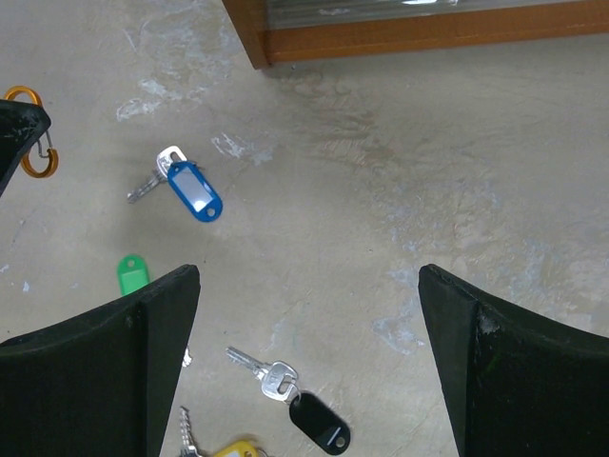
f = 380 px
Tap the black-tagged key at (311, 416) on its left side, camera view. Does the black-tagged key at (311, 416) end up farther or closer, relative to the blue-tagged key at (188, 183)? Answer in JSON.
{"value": "farther"}
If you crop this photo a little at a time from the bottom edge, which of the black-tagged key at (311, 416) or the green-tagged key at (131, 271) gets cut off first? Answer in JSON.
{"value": "the black-tagged key"}
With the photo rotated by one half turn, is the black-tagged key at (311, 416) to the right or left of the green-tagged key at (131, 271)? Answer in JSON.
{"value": "left"}
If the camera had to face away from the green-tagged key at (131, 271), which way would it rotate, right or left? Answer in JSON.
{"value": "right"}
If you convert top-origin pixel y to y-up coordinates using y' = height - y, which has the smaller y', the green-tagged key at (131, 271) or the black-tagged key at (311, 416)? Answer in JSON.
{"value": "the black-tagged key"}
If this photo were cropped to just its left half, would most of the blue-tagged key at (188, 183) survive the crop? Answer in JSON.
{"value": "yes"}
